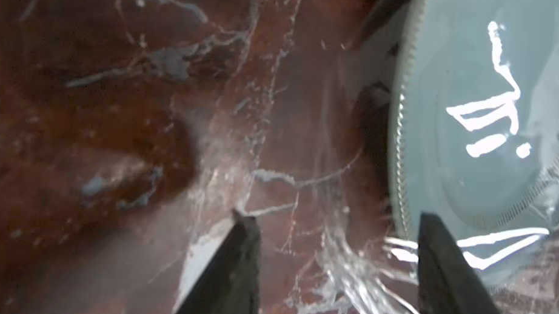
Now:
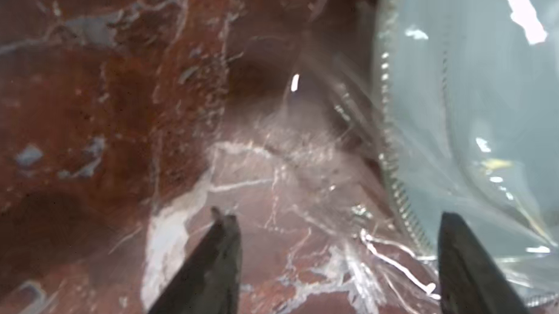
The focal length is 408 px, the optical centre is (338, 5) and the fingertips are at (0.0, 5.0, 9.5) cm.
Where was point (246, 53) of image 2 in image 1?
[289, 87]
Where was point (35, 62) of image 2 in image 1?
[115, 91]
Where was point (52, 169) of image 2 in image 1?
[111, 199]
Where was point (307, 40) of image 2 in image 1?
[337, 77]
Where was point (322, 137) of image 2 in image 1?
[337, 166]
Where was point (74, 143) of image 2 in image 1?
[136, 173]
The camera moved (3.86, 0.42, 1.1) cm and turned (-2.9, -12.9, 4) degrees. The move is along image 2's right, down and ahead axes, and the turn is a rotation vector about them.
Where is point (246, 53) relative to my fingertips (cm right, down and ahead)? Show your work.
In image 1: (289, 87)
Lens distortion: small
Corrected for the turn = (289, 87) rotated by (2.9, 12.9, -4) degrees = (386, 66)
Disparity in x = 386 - 246 = 140 px
Pixels from centre = 386 - 338 = 48 px
Depth = (focal length * move right - pixels from centre * move ahead) / disparity = (408 * 3.86 - 48 * 1.1) / 140 = (1574.88 - 52.8) / 140 = 1522.08 / 140 = 10.9 cm
Right of the camera = (x - centre x) * depth / focal length = (246 - 338) * 10.9 / 408 = -2.5 cm
Down from the camera = (y - centre y) * depth / focal length = (53 - 5) * 10.9 / 408 = 1.3 cm
From the fingertips = (right, down, depth) - fingertips = (-2.5, 1.3, 10.9) - (0.0, 5.0, 9.5) = (-2.5, -3.7, 1.4) cm
Between the fingers? no
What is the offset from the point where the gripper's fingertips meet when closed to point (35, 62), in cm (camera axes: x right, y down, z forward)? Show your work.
In image 1: (115, 91)
Lens distortion: small
Corrected for the turn = (115, 91) rotated by (2.9, 12.9, -4) degrees = (229, 74)
Disparity in x = 229 - 35 = 194 px
Pixels from centre = 229 - 338 = -109 px
Depth = (focal length * move right - pixels from centre * move ahead) / disparity = (408 * 3.86 - (-109) * 1.1) / 194 = (1574.88 - (-119.9)) / 194 = 1694.78 / 194 = 8.7 cm
Right of the camera = (x - centre x) * depth / focal length = (35 - 338) * 8.7 / 408 = -6.5 cm
Down from the camera = (y - centre y) * depth / focal length = (62 - 5) * 8.7 / 408 = 1.2 cm
From the fingertips = (right, down, depth) - fingertips = (-6.5, 1.2, 8.7) - (0.0, 5.0, 9.5) = (-6.5, -3.8, -0.8) cm
Between the fingers? no
